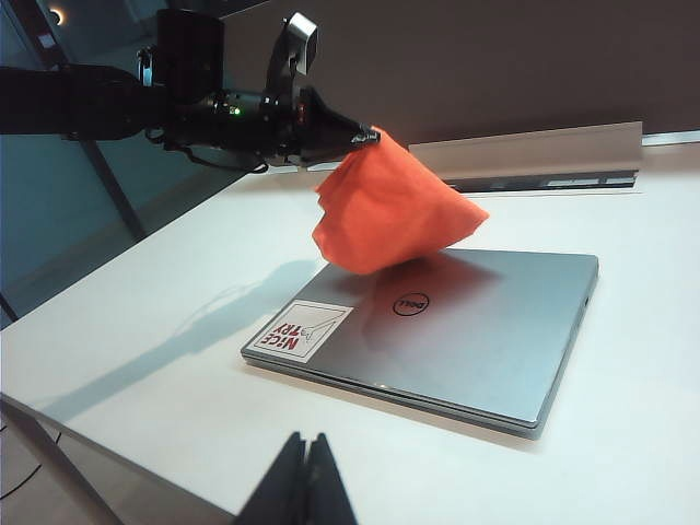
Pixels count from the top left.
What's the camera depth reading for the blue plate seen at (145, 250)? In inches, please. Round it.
I don't see the blue plate anywhere in the frame.
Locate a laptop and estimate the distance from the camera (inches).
(480, 328), 18 inches
